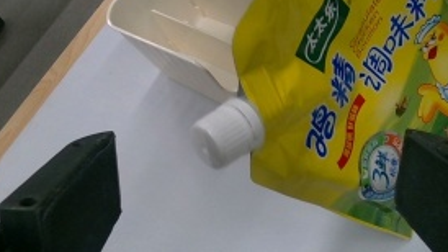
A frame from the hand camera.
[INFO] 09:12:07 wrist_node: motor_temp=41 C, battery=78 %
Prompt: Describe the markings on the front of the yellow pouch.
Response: It has large dark blue Chinese characters, a green logo patch and a cartoon chicken.

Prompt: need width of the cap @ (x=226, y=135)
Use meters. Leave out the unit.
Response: 0.026

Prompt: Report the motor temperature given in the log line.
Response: The log line gives a motor temperature of 41 C.

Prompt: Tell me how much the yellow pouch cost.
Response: Can't tell from the photo

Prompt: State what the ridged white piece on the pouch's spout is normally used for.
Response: Sealing the pouch

